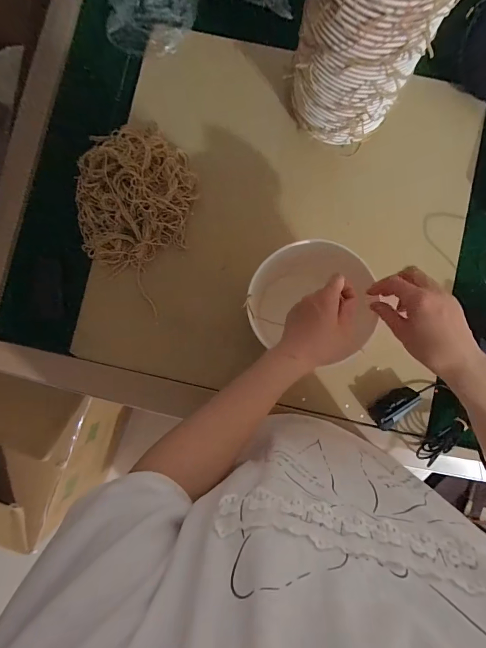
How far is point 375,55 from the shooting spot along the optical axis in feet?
1.306

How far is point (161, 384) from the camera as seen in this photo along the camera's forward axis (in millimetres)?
541

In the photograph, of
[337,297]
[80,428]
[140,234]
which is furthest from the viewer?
[80,428]

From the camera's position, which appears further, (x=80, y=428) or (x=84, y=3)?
(x=80, y=428)

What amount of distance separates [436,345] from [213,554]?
0.887ft

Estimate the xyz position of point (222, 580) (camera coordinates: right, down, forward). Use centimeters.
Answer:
(-1.2, 14.9, 19.6)

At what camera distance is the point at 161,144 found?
534 millimetres

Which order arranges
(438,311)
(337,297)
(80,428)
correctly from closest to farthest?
(438,311) < (337,297) < (80,428)

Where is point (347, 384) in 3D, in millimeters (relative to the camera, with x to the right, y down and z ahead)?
(171, 99, 553)

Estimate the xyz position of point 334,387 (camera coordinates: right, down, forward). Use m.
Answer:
(0.149, 0.104, 0.553)

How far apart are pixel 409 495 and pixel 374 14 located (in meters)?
0.473

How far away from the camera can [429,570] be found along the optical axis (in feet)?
0.711

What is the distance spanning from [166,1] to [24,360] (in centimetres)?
64.7

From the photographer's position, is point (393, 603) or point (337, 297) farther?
point (337, 297)

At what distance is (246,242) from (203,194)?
10.5 centimetres

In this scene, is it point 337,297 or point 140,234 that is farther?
point 140,234

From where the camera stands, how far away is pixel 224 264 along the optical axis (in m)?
0.572

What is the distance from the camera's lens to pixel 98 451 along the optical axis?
1022mm

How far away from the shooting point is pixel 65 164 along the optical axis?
1.931 ft

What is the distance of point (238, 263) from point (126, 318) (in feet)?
0.681

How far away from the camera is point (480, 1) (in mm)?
509

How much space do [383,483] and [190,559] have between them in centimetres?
18.4

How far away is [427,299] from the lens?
341 mm
